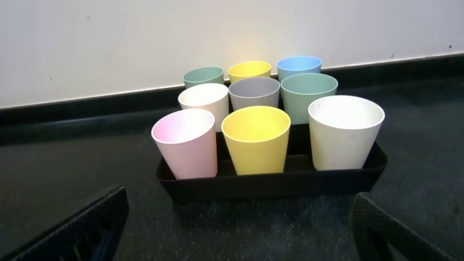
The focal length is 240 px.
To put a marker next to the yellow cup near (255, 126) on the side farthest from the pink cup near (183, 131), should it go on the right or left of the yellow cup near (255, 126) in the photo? Right.
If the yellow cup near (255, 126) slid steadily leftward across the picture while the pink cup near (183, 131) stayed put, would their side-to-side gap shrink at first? Yes.
